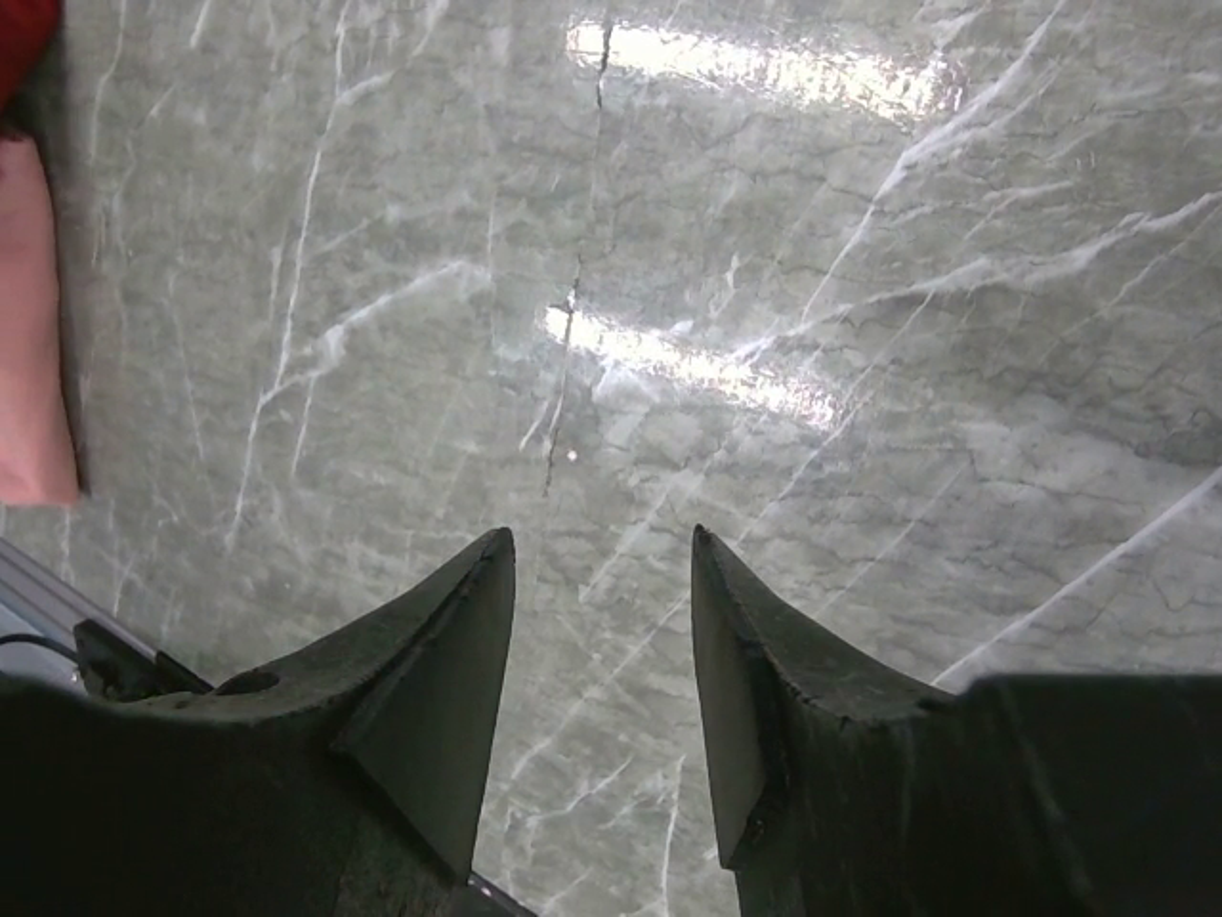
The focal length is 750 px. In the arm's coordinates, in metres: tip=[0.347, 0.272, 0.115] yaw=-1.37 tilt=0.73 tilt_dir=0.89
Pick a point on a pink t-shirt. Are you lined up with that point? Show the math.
Pink t-shirt: pixel (29, 325)
Going straight down, the gripper lands at: (773, 422)
Error right in the image ≈ -0.410 m
Error up in the image ≈ 0.003 m
Image right, in the arm's axes = (cos(yaw), sin(yaw)) = (cos(-1.37), sin(-1.37)) = (0.199, -0.980)
Image up, in the arm's axes = (-sin(yaw), cos(yaw)) = (0.980, 0.199)
Move = error right · image right + error up · image up = -0.410 · (0.199, -0.980) + 0.003 · (0.980, 0.199) = (-0.079, 0.402) m
Goal = tip + move = (0.347, 0.272) + (-0.079, 0.402) = (0.268, 0.674) m
Length of the move = √((-0.079)² + 0.402²) = 0.410 m
Lined up (within 0.02 m)? 0.410 ≥ 0.02, so no
